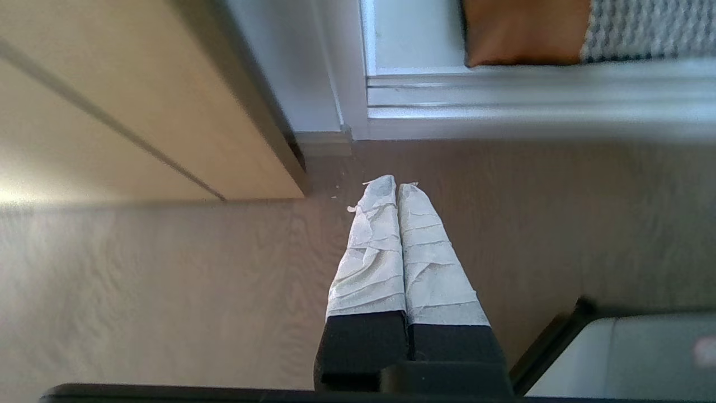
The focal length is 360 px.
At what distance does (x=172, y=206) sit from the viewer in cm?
71.9

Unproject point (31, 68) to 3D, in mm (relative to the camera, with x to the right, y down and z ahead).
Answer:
(-277, -117, 305)

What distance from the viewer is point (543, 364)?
397 mm

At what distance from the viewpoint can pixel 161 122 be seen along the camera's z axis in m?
0.396

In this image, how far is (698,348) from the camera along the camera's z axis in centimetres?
38.5

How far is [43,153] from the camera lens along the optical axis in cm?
47.0

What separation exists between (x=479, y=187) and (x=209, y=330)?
57.5 centimetres

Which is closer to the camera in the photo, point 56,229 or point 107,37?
point 107,37

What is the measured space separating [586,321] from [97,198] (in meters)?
0.804

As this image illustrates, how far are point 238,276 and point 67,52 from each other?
469mm

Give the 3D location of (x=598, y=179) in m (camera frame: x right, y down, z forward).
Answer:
(0.471, -0.053, 0.709)

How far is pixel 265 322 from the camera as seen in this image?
2.166 ft

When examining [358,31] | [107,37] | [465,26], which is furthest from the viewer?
[465,26]

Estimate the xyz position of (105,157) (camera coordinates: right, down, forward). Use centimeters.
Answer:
(-34.4, -6.7, 48.9)

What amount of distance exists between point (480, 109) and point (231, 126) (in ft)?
1.547

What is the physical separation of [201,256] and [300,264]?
0.627 feet

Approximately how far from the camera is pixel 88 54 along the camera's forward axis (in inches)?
11.43

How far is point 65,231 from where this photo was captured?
28.07 inches

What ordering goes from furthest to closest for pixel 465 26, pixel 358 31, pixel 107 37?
pixel 465 26 → pixel 358 31 → pixel 107 37

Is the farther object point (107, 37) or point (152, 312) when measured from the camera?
point (152, 312)

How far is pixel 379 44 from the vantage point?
721 millimetres

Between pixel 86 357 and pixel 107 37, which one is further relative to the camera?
pixel 86 357

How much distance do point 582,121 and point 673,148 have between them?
0.698ft
